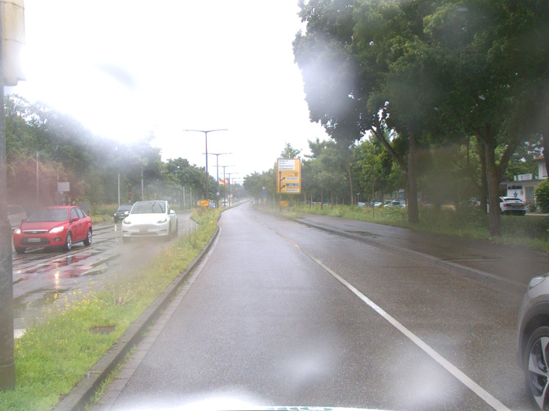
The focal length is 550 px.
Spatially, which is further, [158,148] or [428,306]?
[158,148]

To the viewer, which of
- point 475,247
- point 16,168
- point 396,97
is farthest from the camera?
point 16,168

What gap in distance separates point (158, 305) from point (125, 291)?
1.05m

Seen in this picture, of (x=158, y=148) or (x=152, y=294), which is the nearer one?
(x=152, y=294)

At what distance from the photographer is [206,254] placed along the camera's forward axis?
15.4 metres

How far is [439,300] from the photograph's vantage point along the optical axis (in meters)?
9.13

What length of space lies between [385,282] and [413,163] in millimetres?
19391

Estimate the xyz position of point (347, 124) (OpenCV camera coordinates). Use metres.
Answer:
(4.15, -4.42, 31.87)

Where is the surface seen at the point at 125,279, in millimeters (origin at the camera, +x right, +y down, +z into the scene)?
(-2392, 1142, 8844)

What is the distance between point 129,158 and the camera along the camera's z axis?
6608cm

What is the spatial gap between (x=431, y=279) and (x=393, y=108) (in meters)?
13.0

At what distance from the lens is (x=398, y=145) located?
33.2m

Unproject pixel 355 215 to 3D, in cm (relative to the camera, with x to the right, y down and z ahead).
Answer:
(657, 81, 4536)

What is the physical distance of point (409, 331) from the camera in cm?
678

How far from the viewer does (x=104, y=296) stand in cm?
796

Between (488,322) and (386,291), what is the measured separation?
9.00 ft

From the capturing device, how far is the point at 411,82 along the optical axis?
1943cm

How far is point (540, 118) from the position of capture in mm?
18470

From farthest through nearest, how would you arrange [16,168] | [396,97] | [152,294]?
[16,168]
[396,97]
[152,294]

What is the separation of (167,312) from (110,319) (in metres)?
1.30

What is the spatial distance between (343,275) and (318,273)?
25.8 inches

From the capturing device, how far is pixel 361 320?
740 cm

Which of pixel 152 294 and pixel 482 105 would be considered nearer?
pixel 152 294
